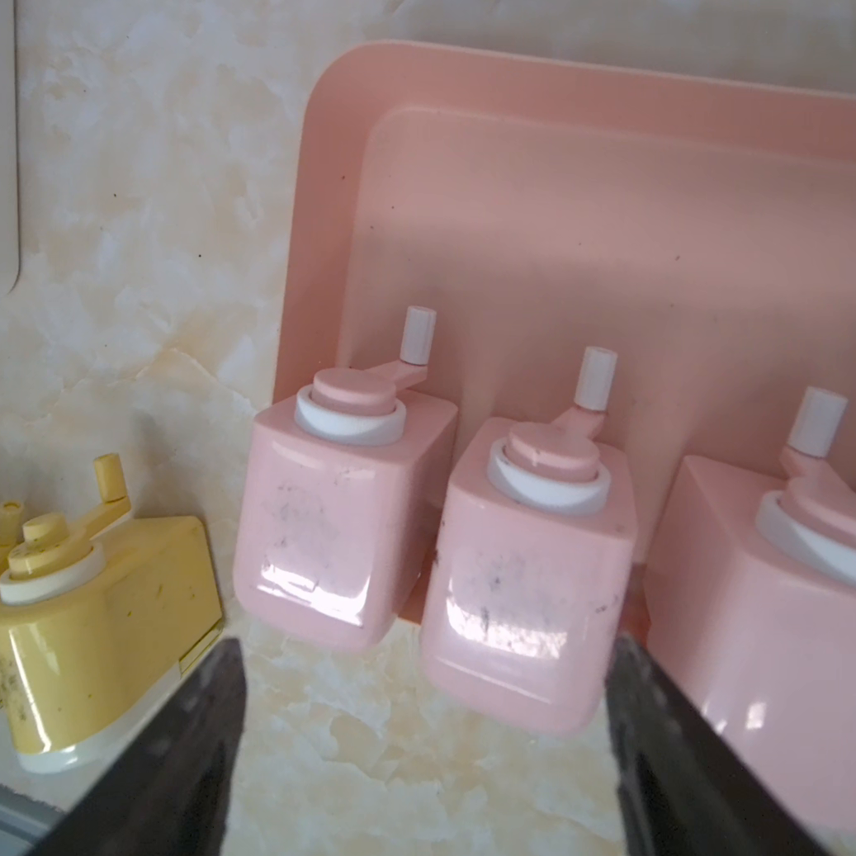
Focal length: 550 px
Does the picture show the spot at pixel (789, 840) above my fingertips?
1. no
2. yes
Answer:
1
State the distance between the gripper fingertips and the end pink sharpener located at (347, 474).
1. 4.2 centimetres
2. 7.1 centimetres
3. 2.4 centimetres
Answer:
2
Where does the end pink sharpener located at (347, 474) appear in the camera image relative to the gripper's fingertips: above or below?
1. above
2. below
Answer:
1
